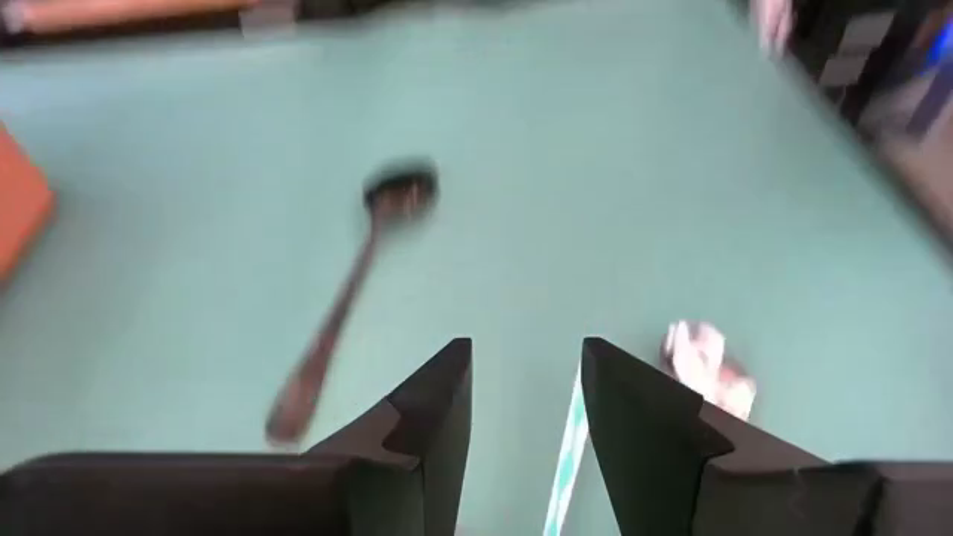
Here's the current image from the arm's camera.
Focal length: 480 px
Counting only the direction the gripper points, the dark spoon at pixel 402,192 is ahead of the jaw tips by 216 mm.
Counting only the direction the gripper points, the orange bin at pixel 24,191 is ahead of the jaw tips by 223 mm.
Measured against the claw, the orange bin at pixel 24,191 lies left.
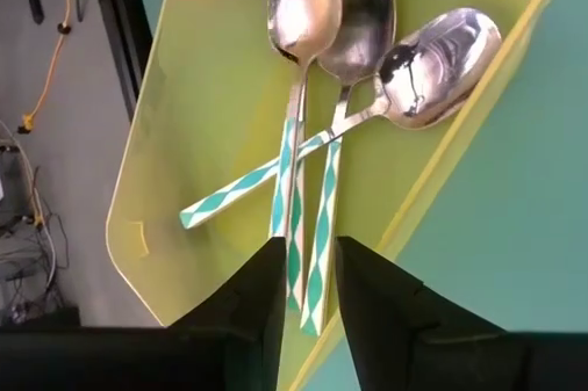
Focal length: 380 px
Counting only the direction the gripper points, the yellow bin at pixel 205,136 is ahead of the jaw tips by 106 mm.
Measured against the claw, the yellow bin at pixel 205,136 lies left.
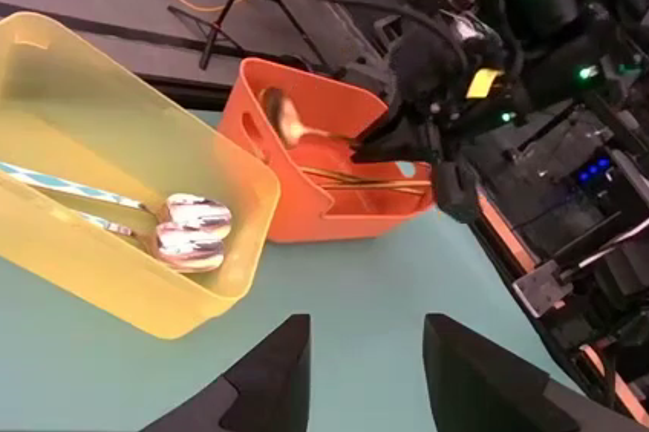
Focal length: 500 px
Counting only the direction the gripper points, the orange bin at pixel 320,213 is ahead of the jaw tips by 253 mm.
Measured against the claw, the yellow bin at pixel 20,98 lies left.
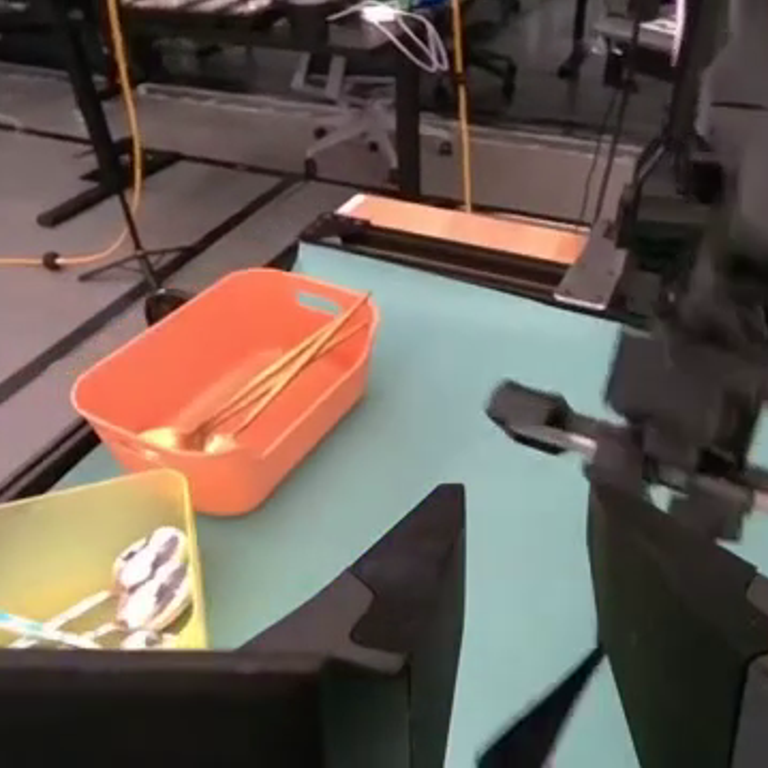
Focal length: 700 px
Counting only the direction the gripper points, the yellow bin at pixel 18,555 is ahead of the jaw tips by 266 mm.
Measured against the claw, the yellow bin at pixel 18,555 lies left.
